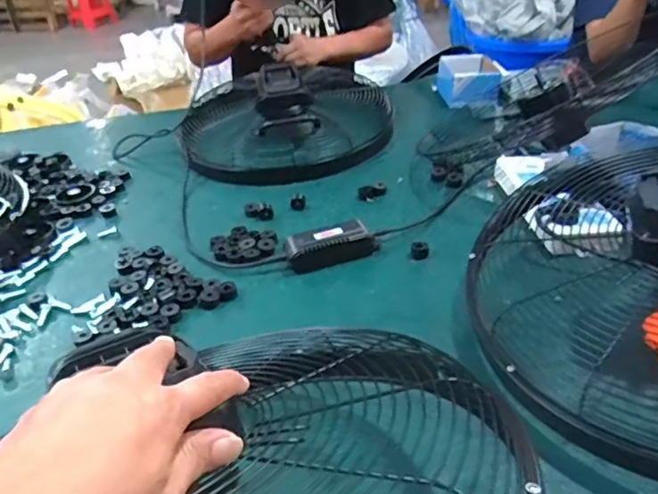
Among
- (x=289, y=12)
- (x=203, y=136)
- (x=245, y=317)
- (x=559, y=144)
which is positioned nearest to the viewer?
(x=245, y=317)

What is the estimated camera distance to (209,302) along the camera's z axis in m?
0.720

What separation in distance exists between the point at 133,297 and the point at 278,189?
1.090 ft

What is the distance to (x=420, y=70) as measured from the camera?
2.088 meters

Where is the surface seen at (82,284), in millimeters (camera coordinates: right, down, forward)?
(-355, 53, 785)

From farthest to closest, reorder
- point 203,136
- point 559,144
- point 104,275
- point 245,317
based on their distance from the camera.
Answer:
point 203,136
point 559,144
point 104,275
point 245,317

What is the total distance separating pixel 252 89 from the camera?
114.4 cm

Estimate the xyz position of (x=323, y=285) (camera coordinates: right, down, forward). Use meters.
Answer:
(-0.008, 0.053, 0.747)

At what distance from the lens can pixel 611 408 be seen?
529 mm

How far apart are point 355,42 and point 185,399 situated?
4.644 feet

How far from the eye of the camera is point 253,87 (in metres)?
1.147

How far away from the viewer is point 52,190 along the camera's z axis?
1.046m

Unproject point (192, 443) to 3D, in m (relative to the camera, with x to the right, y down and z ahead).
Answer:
(-0.070, 0.100, 0.278)

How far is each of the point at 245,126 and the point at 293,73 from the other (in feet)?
0.509

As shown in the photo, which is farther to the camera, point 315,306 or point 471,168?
point 471,168

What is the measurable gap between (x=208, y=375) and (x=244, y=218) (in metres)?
0.624

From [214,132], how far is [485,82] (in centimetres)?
58.9

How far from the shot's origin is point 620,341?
0.563 meters

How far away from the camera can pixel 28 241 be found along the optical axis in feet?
2.941

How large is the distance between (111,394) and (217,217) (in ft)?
2.269

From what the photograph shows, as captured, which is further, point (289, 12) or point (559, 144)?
point (289, 12)

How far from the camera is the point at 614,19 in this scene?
128.6cm
